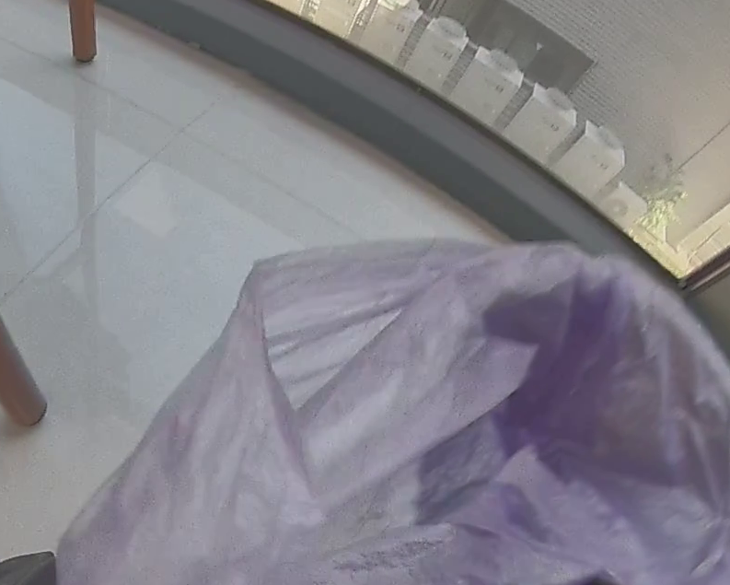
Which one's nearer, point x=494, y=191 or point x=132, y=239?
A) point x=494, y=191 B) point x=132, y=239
B) point x=132, y=239
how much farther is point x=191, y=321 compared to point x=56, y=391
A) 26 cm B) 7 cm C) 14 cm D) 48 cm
B) 7 cm
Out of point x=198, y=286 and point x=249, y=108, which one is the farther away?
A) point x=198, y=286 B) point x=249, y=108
B) point x=249, y=108
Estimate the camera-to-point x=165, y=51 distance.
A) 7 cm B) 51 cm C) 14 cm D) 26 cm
B) 51 cm
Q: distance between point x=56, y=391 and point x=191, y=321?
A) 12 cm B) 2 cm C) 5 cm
A) 12 cm
